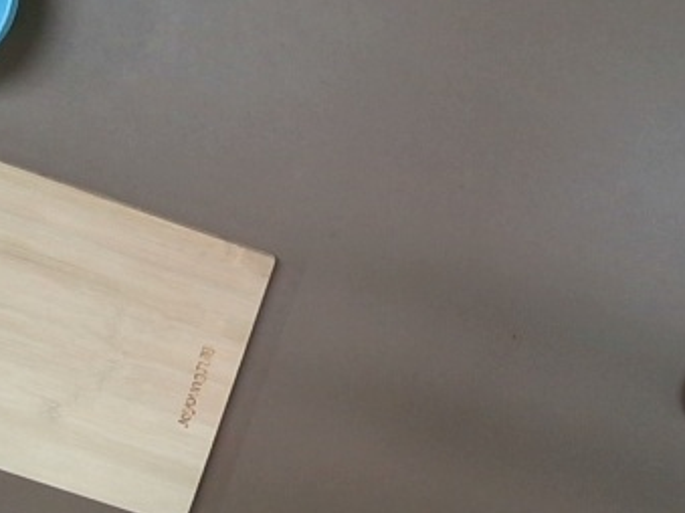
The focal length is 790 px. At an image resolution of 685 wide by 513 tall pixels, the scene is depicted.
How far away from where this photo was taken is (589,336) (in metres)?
0.630

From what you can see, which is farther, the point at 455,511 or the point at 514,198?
the point at 455,511

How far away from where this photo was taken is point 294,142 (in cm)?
59.9

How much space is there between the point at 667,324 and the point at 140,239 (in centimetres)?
42.3

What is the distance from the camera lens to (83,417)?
618 millimetres

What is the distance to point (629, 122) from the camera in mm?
604

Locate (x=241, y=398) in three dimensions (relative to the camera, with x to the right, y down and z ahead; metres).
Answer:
(-0.082, 0.116, 0.629)

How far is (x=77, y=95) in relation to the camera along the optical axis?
0.589m

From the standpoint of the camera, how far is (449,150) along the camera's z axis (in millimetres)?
603

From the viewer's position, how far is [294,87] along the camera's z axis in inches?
23.33

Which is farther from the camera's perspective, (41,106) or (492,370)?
(492,370)

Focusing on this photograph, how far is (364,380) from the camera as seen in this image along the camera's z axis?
630 mm

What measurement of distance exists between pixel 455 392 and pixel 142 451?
258 millimetres

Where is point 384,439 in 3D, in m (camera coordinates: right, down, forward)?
(0.035, 0.151, 0.638)

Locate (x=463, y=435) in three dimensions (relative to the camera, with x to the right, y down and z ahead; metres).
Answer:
(0.100, 0.148, 0.639)

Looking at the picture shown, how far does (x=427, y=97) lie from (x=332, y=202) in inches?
4.19

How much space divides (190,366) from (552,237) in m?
0.302

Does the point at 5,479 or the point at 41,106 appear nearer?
the point at 41,106

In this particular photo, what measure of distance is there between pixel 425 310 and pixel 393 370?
0.056 metres

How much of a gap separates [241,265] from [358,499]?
0.221 metres

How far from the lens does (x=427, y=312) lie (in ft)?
2.043
